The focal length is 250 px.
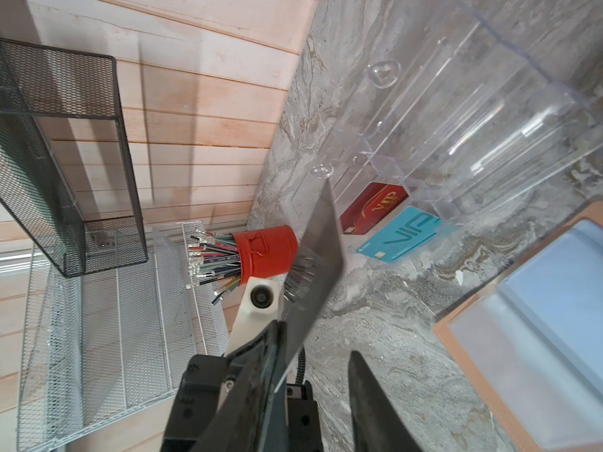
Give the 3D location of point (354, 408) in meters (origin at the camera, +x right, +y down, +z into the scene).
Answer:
(0.018, 0.058, 0.087)

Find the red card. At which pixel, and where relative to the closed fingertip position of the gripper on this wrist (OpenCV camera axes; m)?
[375, 207], offset (0.069, -0.066, 0.148)

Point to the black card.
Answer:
[320,254]

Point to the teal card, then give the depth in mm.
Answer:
(402, 234), 244 mm

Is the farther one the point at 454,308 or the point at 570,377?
the point at 454,308

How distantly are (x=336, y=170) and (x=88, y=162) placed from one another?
452 mm

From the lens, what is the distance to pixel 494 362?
21.0 centimetres

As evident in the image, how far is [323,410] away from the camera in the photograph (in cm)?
49.3

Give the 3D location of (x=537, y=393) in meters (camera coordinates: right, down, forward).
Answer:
(0.180, 0.119, 0.189)

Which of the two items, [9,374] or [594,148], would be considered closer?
[594,148]

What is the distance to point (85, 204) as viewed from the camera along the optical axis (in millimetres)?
535

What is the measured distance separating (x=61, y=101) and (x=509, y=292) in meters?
0.530

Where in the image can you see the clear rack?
(489, 117)

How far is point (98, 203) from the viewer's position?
0.547 meters

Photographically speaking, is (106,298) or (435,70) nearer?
(435,70)

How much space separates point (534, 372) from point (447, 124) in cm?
19.7

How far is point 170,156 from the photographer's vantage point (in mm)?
521

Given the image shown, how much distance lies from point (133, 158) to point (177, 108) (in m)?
0.137

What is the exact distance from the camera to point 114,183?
0.522 meters

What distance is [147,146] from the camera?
488mm

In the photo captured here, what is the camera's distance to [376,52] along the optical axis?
279 mm
